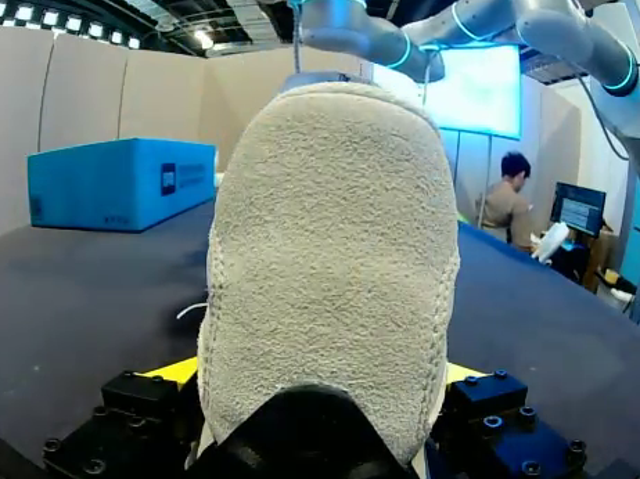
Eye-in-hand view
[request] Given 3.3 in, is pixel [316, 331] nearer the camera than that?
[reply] Yes
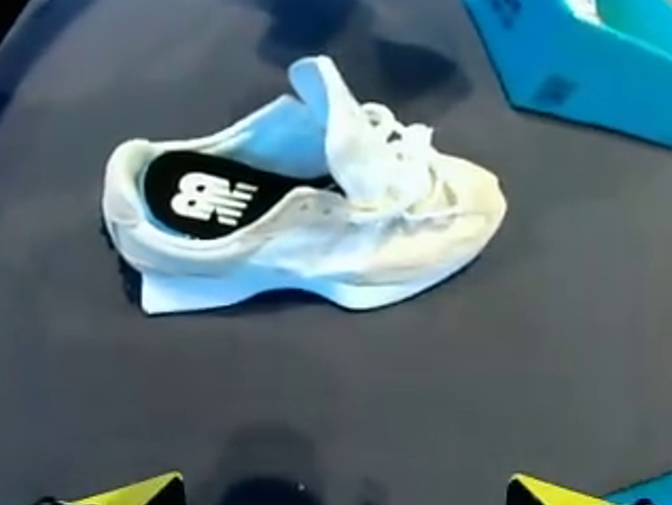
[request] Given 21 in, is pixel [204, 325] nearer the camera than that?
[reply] Yes
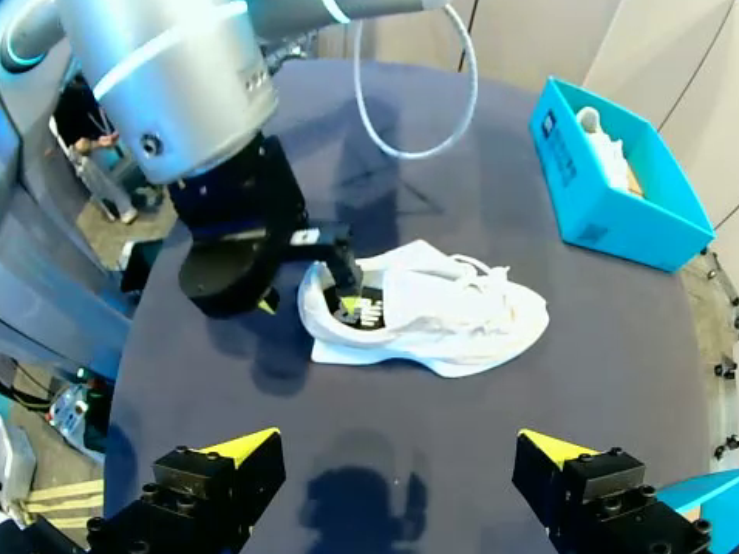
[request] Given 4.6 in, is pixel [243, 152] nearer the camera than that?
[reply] No
